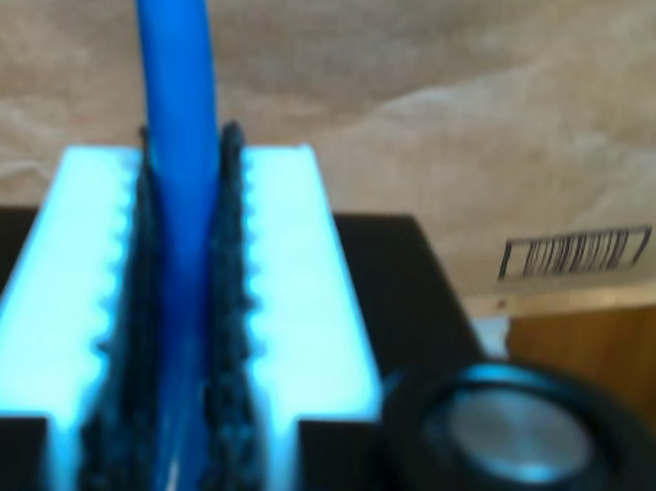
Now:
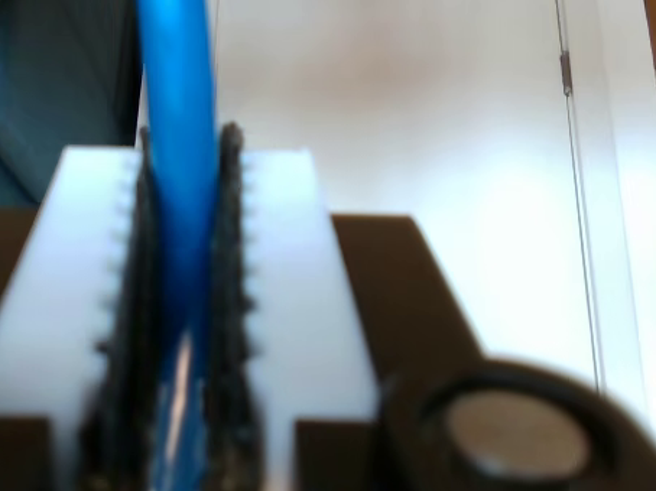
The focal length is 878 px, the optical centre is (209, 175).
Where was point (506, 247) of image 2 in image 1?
out of view
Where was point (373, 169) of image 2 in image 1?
out of view
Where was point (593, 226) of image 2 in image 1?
out of view
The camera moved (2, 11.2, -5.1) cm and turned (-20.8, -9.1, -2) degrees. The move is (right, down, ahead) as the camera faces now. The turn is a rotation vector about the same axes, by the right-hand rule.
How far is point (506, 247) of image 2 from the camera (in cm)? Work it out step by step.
Same point in image 1: out of view, so can't triangulate
Estimated depth: about 171.5 cm
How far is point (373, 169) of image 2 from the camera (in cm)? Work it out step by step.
Same point in image 1: out of view, so can't triangulate
Estimated depth: about 181.8 cm
